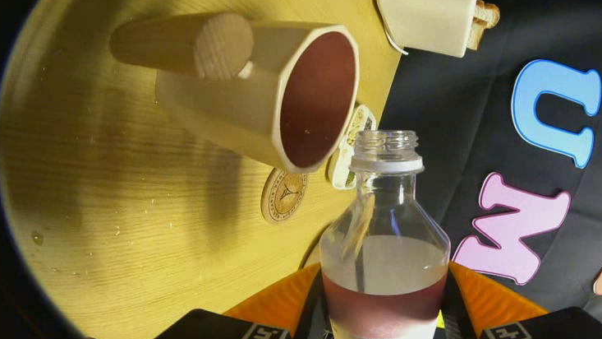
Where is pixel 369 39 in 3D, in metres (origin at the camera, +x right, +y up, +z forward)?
(0.099, 0.249, 0.391)

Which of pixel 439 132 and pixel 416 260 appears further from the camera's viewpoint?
pixel 439 132

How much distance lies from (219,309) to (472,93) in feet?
2.412

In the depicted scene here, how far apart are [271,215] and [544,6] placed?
962 mm

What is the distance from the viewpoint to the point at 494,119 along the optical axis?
1.789ft

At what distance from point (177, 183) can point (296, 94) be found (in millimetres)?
114

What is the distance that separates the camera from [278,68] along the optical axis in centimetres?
8.6

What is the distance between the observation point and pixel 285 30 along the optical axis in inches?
3.66

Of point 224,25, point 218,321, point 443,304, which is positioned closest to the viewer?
point 224,25

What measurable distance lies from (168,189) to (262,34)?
0.457ft

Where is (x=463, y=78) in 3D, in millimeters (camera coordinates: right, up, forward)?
(410, 276, 571)

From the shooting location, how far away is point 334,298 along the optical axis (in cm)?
11.1

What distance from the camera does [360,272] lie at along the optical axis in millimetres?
99

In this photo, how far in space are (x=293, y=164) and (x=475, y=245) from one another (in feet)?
2.351

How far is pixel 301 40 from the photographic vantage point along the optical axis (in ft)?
0.287

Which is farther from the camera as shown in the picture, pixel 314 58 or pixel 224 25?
pixel 314 58

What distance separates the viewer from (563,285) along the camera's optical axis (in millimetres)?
465

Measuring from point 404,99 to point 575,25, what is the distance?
25.76 inches

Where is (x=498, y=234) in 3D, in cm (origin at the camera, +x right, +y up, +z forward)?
(51.0, -22.1, 56.5)

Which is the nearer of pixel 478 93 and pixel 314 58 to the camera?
pixel 314 58

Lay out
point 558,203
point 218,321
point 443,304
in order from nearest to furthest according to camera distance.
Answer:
1. point 218,321
2. point 443,304
3. point 558,203

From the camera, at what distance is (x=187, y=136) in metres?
0.184

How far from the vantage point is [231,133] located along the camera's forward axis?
110 millimetres
